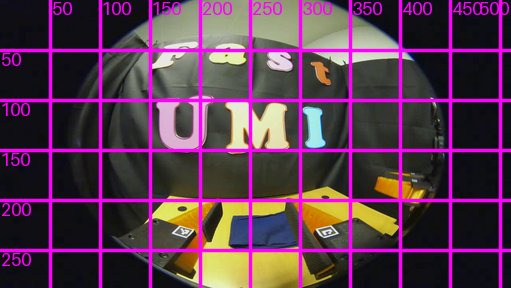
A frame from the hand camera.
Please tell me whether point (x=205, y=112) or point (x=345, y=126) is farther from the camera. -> Point (x=345, y=126).
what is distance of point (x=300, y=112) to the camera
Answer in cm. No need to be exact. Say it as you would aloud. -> Fifty-five centimetres.
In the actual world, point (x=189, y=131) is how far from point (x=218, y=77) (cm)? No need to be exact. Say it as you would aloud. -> Twenty-seven centimetres.
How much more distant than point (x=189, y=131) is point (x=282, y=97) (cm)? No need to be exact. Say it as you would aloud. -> Seven centimetres.
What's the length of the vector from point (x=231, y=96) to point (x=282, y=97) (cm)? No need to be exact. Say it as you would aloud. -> Twenty-two centimetres.
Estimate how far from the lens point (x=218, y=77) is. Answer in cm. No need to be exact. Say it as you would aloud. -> Forty-two centimetres.
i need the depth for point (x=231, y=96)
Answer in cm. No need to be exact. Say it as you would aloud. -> Forty-six centimetres.
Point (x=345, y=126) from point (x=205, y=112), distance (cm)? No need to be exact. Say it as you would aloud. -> Seventy-six centimetres.
